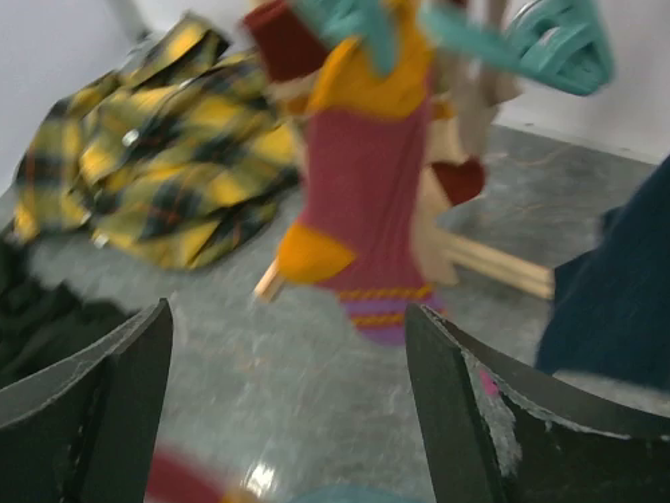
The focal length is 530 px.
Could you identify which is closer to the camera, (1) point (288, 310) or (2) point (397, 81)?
(2) point (397, 81)

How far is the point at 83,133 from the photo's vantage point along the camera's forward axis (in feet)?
2.150

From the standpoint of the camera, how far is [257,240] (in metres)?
0.621

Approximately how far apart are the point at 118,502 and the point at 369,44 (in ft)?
0.555

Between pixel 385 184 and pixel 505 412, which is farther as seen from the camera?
pixel 385 184

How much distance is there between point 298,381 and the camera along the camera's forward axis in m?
0.528

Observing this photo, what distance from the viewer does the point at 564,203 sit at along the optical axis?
58.9cm

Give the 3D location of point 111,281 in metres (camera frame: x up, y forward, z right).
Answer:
(-0.036, 0.622, -0.273)

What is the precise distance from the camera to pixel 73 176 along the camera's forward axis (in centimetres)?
64.6

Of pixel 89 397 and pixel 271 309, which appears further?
pixel 271 309

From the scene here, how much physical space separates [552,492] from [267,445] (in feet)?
1.533

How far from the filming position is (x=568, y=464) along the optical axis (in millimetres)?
65

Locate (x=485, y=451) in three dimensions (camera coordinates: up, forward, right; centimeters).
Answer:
(-3.4, 9.2, 2.6)

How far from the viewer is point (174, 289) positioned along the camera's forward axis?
604mm

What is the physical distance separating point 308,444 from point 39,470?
17.81 inches

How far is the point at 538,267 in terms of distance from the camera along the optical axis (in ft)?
1.680

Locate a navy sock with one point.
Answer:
[646, 271]

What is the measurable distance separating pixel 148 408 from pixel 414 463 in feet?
1.316
